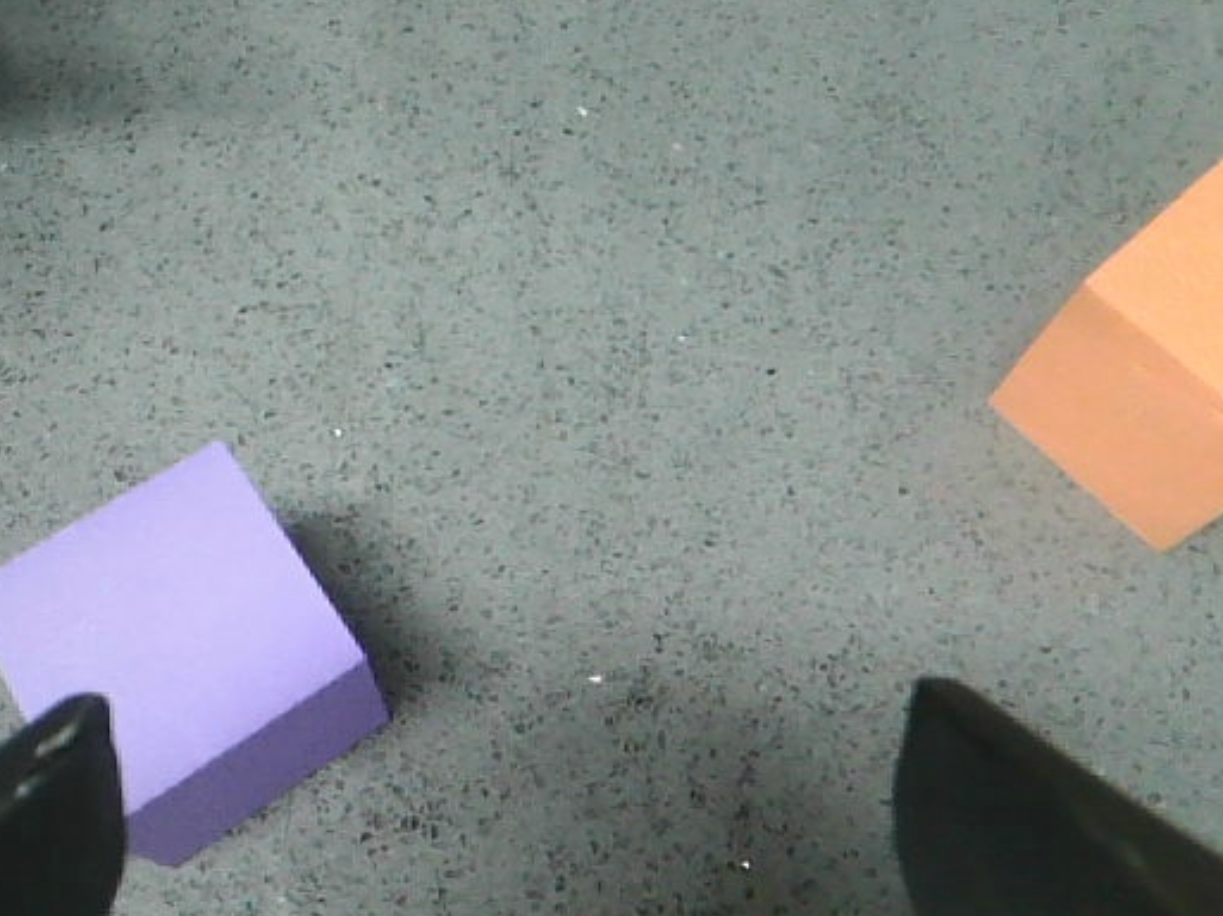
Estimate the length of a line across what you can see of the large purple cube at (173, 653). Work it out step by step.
Physical span ≈ 7.7 cm
Endpoints: (85, 517), (270, 801)
Span in pixels = √((270 - 85)² + (801 - 517)²) = 339 px
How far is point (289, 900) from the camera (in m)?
0.272
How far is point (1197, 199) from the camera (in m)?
0.285
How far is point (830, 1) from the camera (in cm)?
38.9
